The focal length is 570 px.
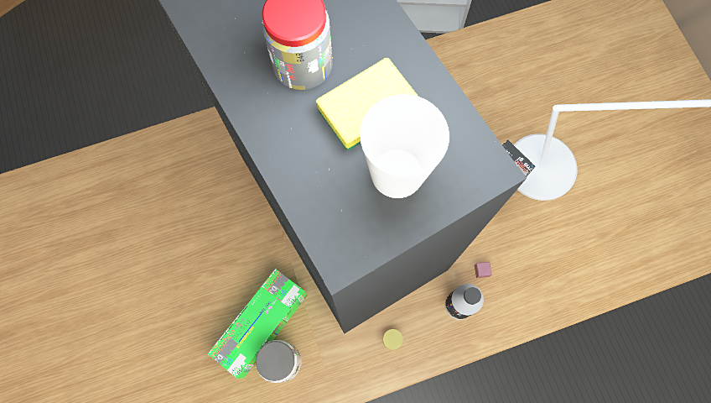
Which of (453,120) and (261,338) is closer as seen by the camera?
(453,120)

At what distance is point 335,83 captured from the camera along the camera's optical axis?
0.68 metres

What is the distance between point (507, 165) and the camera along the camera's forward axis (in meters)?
0.65

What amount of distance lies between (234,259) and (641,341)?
1430mm

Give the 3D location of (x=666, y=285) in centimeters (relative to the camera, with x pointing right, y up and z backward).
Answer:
(65.1, -17.4, -119.3)

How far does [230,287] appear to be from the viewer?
1195mm

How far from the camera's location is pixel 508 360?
74.06 inches

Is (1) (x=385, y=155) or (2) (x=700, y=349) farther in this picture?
(2) (x=700, y=349)

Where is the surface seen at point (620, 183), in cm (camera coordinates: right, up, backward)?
(58.3, 4.0, -125.9)

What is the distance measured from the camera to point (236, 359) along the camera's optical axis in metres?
1.09

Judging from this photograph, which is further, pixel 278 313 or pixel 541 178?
pixel 541 178

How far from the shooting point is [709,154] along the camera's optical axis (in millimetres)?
1277

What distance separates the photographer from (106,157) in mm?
1281

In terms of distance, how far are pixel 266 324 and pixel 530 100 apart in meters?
0.77

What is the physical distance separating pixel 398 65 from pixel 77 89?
6.167 ft

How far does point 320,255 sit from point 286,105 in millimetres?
184

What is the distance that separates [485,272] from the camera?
1175 mm
